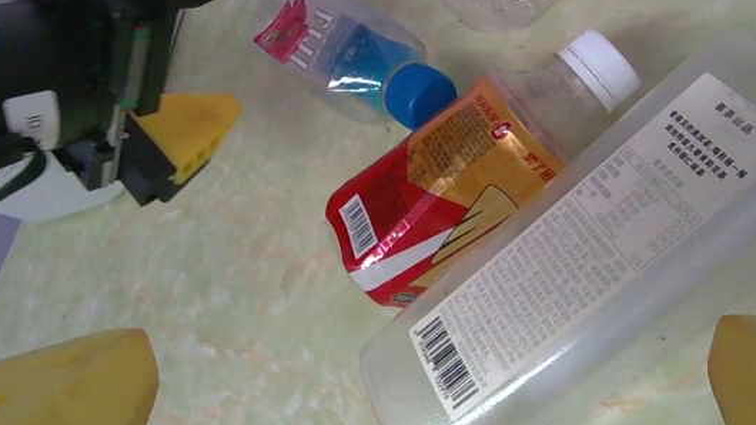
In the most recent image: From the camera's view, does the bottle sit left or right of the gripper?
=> right
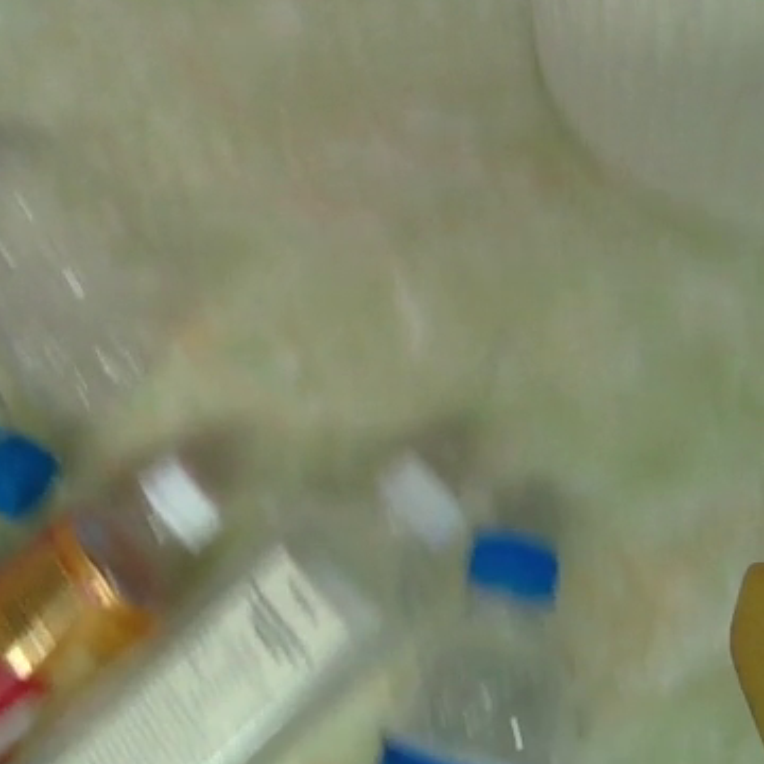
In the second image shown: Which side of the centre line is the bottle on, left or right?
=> left
